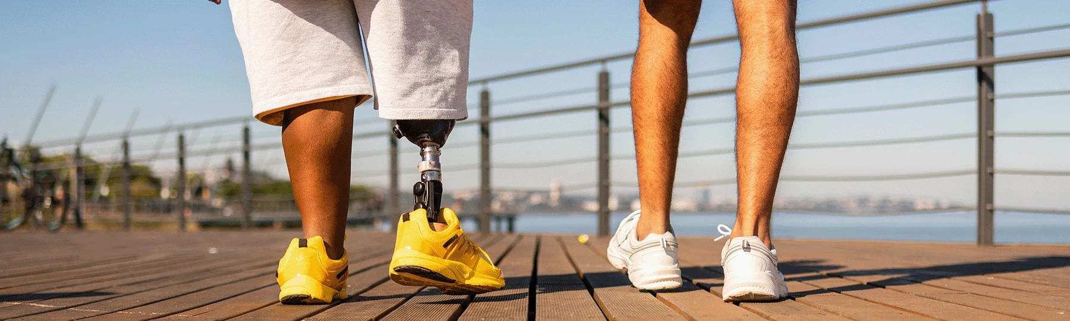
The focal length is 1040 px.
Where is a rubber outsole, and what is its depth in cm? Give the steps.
Position in the image: (434, 280)
Opposite edges: (390, 273), (497, 289)
Size in the image = √((497 - 390)² + (289 - 273)²) = 108 px
True size ≈ 18.9 cm
Depth = focal length × true size / size in the image = 1040 × 18.9 / 108 = 182.0 cm
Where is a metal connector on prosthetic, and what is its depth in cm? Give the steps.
Position in the image: (428, 160)
Opposite edges: (424, 120), (430, 222)
Size in the image = √((430 - 424)² + (222 - 120)²) = 102 px
True size ≈ 19.0 cm
Depth = focal length × true size / size in the image = 1040 × 19.0 / 102 = 193.7 cm
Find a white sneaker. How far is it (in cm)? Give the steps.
Position in the image: (645, 257)
Opposite edges: (616, 232), (679, 285)
Size in the image = √((679 - 616)² + (285 - 232)²) = 82 px
True size ≈ 15.9 cm
Depth = focal length × true size / size in the image = 1040 × 15.9 / 82 = 201.7 cm
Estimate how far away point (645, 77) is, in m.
2.173
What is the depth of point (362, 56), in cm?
194.9
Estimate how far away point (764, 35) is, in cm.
190.3
